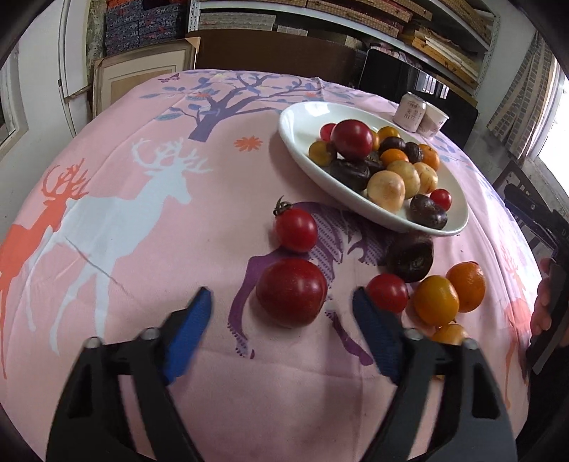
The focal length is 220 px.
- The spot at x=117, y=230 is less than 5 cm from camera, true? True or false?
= false
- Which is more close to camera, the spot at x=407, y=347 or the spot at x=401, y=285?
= spot at x=407, y=347
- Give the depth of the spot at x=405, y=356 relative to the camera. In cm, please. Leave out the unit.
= 6.2
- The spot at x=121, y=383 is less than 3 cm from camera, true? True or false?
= false
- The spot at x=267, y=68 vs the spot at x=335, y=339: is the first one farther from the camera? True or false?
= true
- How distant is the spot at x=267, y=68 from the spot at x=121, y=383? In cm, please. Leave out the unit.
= 124.6
